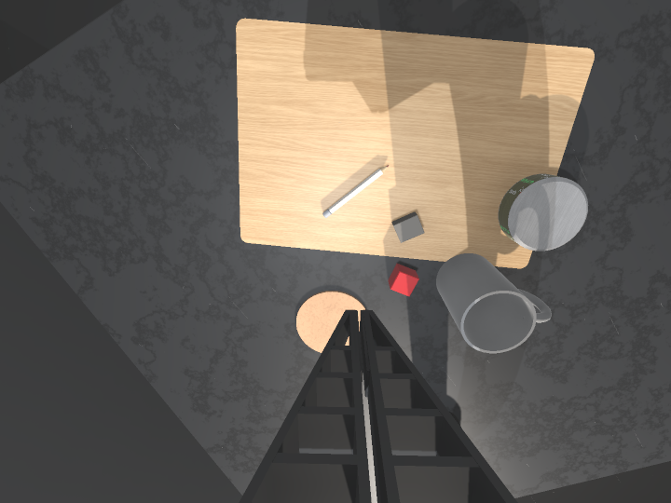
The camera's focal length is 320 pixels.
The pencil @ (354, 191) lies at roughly 39cm from the camera.
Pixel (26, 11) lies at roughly 93cm from the camera.
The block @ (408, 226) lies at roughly 39cm from the camera.
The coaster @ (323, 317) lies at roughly 45cm from the camera.
